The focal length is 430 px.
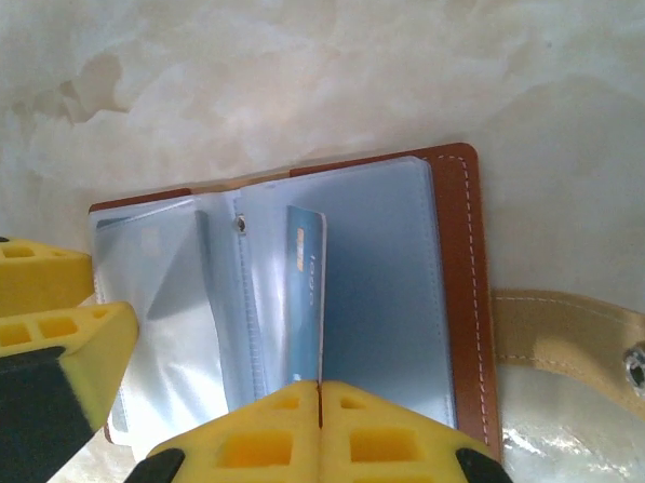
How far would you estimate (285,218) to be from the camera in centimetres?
13.8

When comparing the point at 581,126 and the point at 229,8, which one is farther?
the point at 229,8

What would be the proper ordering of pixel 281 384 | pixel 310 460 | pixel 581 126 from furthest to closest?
pixel 281 384
pixel 581 126
pixel 310 460

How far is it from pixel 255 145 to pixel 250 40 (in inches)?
1.45

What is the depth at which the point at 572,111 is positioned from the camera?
0.365ft

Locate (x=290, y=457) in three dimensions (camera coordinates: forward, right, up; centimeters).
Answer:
(6.3, -0.5, -3.2)

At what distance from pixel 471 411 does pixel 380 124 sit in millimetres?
89

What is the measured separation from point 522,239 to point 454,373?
1.69 inches

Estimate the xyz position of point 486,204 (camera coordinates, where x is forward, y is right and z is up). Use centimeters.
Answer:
(12.1, 4.6, 1.0)

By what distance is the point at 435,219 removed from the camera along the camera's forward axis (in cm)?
12.3

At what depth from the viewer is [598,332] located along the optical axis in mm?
109

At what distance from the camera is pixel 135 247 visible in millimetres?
163

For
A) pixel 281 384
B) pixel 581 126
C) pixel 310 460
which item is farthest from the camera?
pixel 281 384

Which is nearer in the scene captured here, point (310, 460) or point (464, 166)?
point (310, 460)

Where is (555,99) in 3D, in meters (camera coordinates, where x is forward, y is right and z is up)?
(0.113, 0.062, 0.037)

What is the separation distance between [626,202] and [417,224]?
0.052m

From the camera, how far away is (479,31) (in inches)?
4.69

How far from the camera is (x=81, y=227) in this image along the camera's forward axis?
0.190 m

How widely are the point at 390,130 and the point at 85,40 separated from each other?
0.145 meters

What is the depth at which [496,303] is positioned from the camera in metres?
0.121

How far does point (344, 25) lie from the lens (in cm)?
13.5

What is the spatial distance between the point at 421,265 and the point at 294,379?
53 mm
